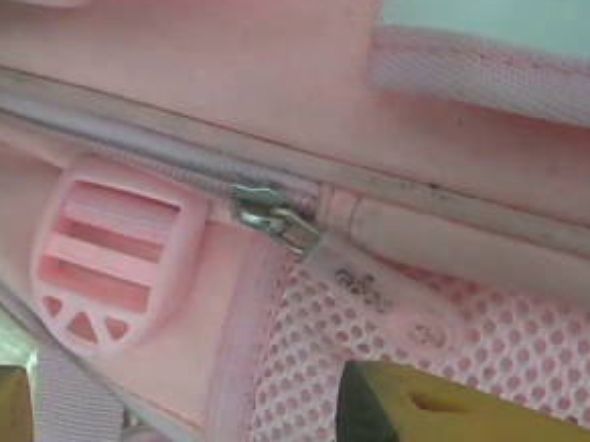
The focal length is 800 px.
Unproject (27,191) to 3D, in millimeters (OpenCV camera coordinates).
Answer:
(-57, -6, 167)

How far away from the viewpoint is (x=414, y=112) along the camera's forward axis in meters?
0.138

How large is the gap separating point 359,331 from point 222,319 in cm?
2.7

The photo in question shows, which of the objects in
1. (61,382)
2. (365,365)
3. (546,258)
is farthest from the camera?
(61,382)

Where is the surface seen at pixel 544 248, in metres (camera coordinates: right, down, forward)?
(0.039, 0.004, 0.134)

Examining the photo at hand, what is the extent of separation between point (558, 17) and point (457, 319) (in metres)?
0.052

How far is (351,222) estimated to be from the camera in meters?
0.140

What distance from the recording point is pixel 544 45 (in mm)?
124

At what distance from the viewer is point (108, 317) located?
156 millimetres

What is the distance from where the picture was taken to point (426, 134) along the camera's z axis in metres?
0.137

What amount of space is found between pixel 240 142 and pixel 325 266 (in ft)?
0.087

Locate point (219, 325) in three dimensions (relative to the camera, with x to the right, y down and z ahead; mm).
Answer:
(-15, 20, 157)

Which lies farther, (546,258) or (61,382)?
(61,382)

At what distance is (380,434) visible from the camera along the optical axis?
82 millimetres

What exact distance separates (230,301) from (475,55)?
0.065m

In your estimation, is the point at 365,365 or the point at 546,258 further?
the point at 546,258

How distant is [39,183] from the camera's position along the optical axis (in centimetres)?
16.7

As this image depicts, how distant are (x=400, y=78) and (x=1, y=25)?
8.4cm

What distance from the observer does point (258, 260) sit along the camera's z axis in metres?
0.155

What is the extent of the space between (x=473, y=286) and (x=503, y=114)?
3.0cm

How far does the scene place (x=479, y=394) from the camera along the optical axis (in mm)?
88

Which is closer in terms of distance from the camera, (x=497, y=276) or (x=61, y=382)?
(x=497, y=276)

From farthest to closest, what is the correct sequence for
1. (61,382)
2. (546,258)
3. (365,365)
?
(61,382) > (546,258) > (365,365)
